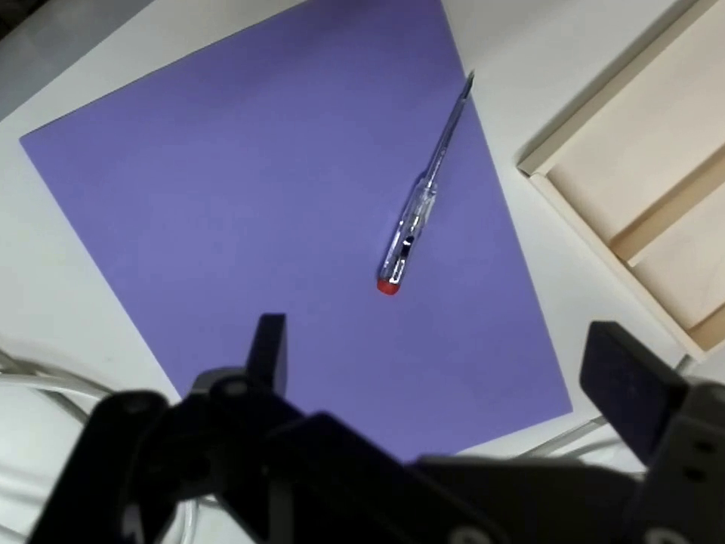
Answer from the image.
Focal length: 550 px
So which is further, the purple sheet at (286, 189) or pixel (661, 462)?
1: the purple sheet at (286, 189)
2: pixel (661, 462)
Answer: 1
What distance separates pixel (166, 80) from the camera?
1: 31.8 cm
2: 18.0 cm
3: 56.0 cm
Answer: 1
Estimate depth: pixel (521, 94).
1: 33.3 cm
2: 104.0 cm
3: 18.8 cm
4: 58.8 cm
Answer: 1
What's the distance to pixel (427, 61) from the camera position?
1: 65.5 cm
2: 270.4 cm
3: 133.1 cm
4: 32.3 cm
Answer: 4
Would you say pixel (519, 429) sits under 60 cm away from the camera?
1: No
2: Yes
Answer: 2
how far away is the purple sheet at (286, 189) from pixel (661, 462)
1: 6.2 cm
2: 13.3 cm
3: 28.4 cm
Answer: 3
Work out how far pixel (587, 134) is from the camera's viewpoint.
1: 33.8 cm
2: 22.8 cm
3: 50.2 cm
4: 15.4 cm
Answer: 1
